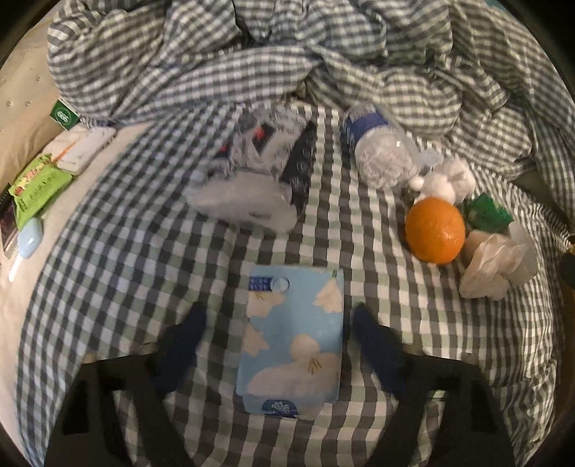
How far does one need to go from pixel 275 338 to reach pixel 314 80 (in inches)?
12.51

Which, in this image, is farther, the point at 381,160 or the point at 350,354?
the point at 381,160

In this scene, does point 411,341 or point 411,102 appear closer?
point 411,341

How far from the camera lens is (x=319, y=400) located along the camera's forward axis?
0.087 m

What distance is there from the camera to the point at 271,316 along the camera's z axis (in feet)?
0.351

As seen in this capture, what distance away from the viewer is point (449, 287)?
0.141 meters

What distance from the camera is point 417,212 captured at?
14.6 cm

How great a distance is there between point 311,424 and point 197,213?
0.551ft

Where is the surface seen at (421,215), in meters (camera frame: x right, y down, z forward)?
(0.107, -0.023, 0.142)

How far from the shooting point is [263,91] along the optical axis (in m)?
0.252

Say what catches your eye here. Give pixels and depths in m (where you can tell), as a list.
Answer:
- green snack bag (36, 190)
- dark-and-white wrapped pack (259, 172): 0.129 m
- white case (86, 151)
- light blue tissue pack (291, 341): 0.101 m

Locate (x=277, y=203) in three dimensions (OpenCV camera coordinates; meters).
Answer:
(-0.001, -0.026, 0.134)

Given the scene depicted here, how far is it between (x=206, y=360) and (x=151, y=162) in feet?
0.663

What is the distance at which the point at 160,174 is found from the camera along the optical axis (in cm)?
19.0

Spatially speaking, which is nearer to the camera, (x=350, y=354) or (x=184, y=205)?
(x=350, y=354)

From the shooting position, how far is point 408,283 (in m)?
0.142

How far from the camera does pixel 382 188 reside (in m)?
0.196

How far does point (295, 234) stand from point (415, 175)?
0.473ft
